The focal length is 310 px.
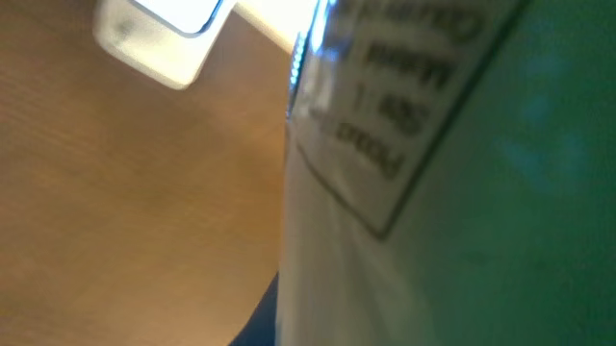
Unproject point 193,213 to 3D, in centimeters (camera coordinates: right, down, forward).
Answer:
(-11.5, 4.3, 32.2)

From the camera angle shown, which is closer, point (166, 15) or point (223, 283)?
point (166, 15)

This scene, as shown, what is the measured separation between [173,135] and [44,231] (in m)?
0.137

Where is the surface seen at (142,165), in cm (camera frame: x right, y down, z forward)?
(-16.0, -0.6, 30.6)

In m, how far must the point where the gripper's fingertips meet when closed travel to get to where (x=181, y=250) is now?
0.251

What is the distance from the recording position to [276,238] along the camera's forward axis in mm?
364

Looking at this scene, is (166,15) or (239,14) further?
(239,14)

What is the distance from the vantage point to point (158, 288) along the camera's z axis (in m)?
0.293

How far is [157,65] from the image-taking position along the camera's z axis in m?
0.305

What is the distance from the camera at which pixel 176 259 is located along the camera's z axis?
12.03 inches

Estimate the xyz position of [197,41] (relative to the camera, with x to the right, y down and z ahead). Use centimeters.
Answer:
(-10.0, -12.2, 29.1)

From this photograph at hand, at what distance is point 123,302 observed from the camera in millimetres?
277

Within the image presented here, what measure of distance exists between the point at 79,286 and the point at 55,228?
0.054 meters

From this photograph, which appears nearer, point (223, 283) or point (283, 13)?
point (223, 283)

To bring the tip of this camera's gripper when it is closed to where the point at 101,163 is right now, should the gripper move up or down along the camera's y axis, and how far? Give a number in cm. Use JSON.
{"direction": "up", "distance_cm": 4.2}

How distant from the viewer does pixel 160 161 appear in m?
0.315

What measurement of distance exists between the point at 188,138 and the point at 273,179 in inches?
4.21

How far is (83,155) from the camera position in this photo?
0.282 m

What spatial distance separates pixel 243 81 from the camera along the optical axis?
38.0 cm

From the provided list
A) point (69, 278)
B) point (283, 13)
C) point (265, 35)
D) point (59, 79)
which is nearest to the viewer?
point (69, 278)

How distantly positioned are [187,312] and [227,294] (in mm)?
42

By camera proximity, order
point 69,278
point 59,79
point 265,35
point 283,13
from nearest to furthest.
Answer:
point 69,278 → point 59,79 → point 283,13 → point 265,35

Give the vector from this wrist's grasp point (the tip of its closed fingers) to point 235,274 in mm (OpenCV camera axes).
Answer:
(-74, 74, 237)

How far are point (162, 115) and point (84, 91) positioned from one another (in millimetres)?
70

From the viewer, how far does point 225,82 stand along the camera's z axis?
14.49 inches

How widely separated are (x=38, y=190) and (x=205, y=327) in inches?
7.60
